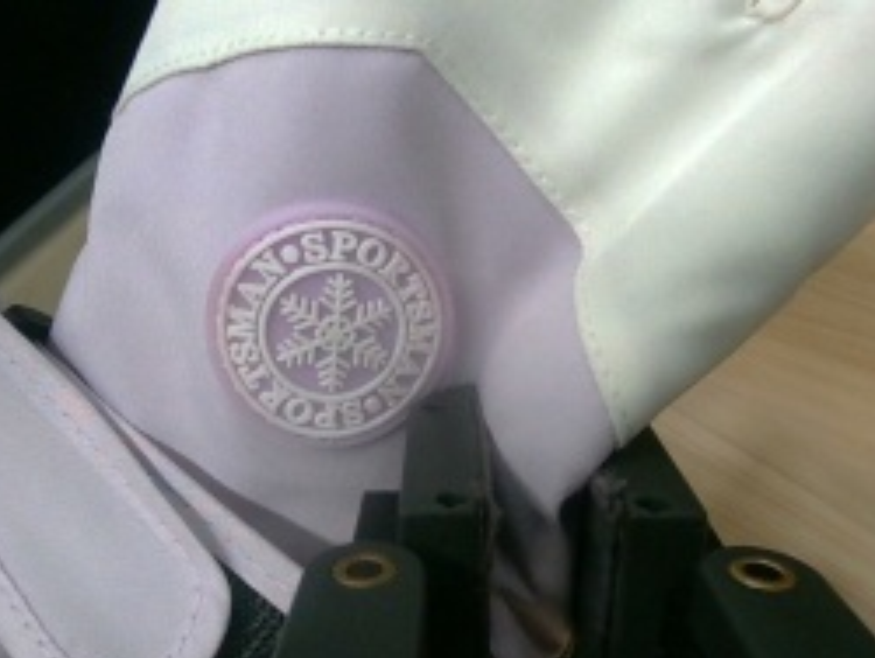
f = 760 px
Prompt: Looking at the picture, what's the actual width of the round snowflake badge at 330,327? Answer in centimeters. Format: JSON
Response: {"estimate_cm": 2.7}

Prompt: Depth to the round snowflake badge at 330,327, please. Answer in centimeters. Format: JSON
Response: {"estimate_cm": 9.4}

